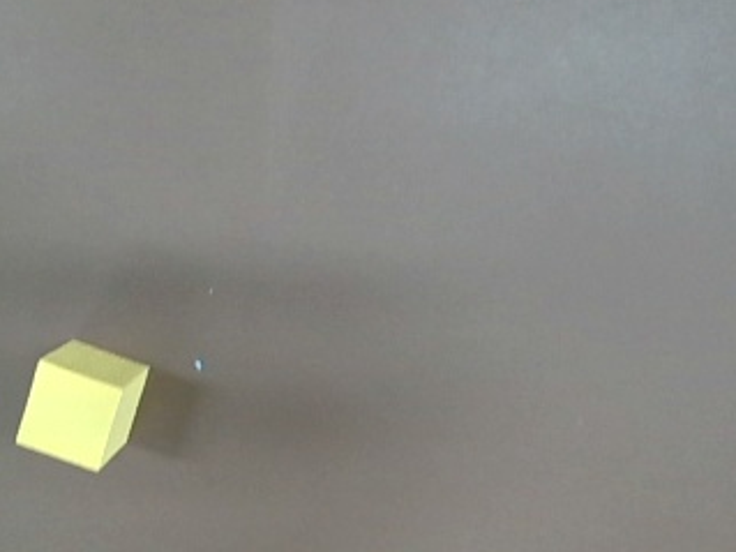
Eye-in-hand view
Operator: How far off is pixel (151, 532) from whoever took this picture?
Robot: 68.1 centimetres.
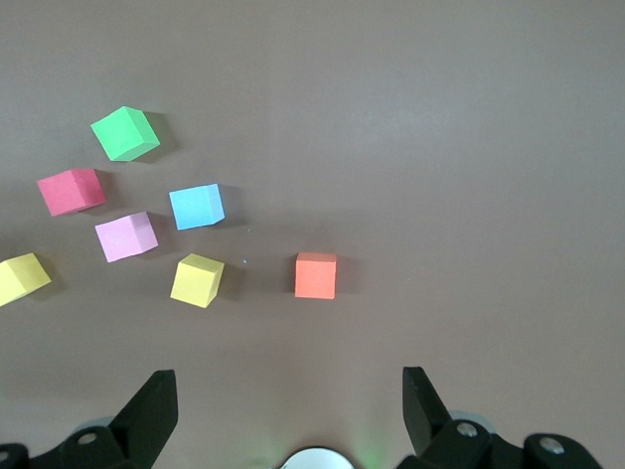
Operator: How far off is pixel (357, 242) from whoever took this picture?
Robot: 64.5 centimetres.
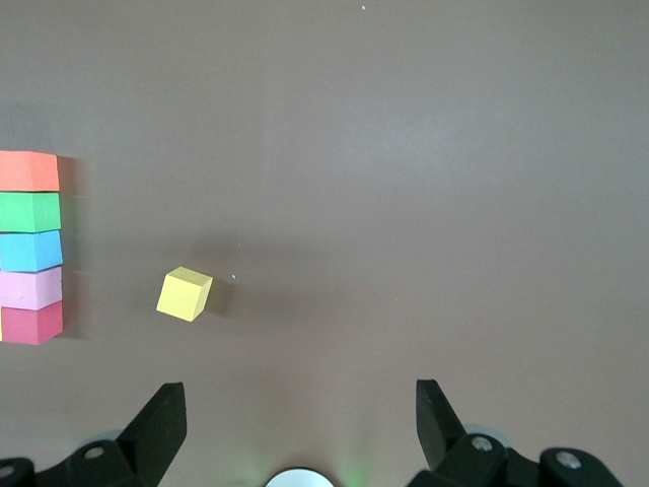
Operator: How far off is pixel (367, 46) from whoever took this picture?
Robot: 60.6 centimetres.
